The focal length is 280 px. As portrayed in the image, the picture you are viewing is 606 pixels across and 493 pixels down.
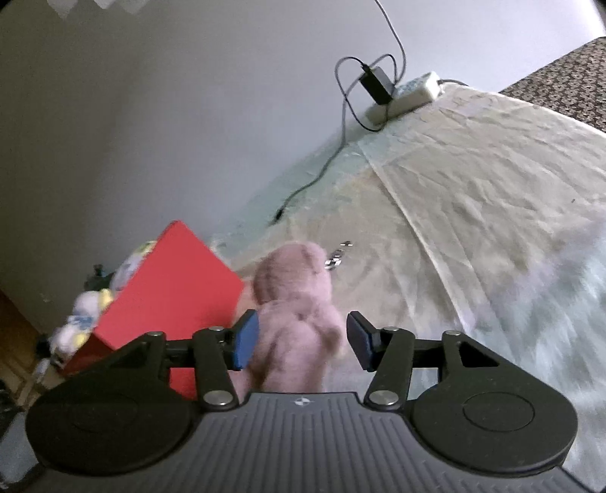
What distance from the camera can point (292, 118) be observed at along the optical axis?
64.0 centimetres

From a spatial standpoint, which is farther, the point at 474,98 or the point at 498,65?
the point at 498,65

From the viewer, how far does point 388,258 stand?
216mm

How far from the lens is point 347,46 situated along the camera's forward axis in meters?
0.523

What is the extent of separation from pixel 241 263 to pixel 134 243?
68.3 cm

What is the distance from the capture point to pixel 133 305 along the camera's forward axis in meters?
0.222

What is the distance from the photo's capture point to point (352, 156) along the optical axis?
0.477m

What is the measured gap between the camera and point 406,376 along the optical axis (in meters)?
0.066

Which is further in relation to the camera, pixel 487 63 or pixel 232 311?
pixel 487 63

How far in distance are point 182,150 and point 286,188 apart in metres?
0.337

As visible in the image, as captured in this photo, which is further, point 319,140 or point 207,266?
point 319,140

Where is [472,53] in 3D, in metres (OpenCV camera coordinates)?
(0.418, -0.486, 0.476)

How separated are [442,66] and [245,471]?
0.763 meters

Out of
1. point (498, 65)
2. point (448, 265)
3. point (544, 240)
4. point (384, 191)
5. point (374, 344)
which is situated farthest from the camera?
point (498, 65)

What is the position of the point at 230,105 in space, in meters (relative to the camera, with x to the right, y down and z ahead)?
(-0.184, -0.362, 0.627)

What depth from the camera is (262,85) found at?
594 mm

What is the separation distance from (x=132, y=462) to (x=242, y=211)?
0.794m

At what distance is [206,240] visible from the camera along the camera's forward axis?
0.869 meters

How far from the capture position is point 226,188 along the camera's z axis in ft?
2.500

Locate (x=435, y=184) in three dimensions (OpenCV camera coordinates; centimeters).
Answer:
(12.4, -6.2, 24.1)

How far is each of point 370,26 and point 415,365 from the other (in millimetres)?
695

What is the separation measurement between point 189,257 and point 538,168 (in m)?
0.360

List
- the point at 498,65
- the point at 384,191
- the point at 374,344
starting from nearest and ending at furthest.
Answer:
the point at 374,344 → the point at 384,191 → the point at 498,65
